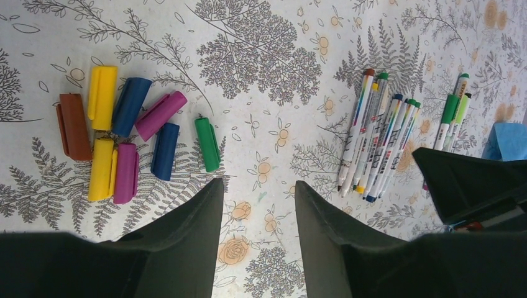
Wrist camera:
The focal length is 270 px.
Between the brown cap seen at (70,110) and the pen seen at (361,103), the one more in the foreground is the brown cap.
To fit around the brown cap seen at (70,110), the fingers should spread 16 mm.
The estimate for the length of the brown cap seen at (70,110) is 41 mm.
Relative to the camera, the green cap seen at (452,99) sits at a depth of 373 mm.
